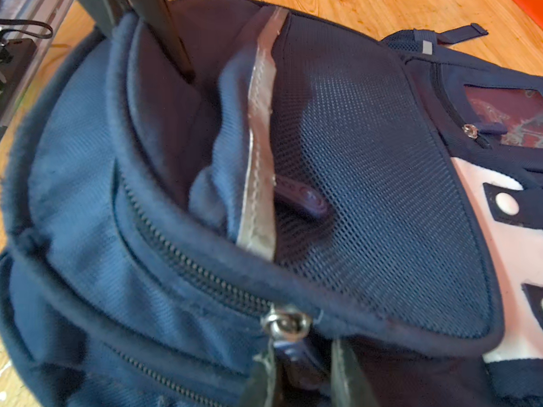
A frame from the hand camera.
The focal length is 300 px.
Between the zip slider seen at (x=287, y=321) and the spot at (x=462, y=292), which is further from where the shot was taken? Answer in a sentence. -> In terms of distance to the camera, between the spot at (x=462, y=292) and the zip slider seen at (x=287, y=321) the larger belongs to the spot at (x=462, y=292).
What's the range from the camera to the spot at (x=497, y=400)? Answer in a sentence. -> The spot at (x=497, y=400) lies at roughly 4.7 in from the camera.
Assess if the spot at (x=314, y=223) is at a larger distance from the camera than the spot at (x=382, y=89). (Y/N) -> N.
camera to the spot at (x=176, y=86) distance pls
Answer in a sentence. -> In this image, the depth of the spot at (x=176, y=86) is roughly 3.8 in.
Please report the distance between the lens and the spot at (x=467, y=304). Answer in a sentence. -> Measured from the camera, the spot at (x=467, y=304) is 4.0 in away.
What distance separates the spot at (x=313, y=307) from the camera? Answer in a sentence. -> The estimated depth of the spot at (x=313, y=307) from the camera is 3.0 in.
